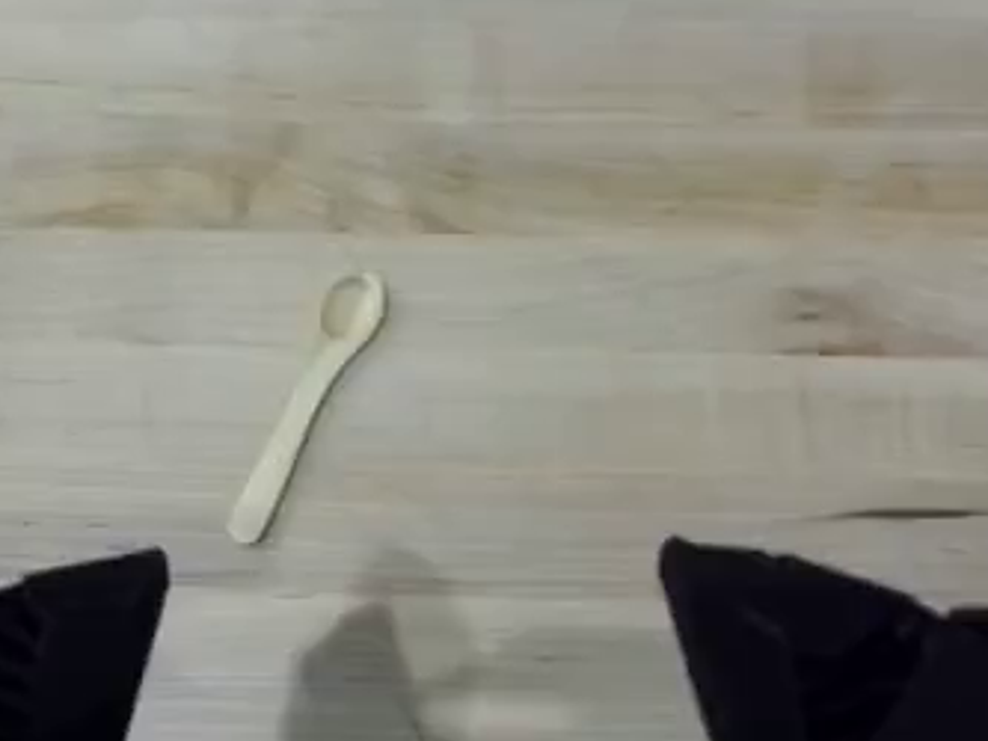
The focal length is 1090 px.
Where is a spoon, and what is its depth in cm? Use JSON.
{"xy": [307, 407], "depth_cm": 39.4}
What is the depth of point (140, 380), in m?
0.403
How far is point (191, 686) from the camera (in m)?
0.380
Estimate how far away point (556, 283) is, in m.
0.404
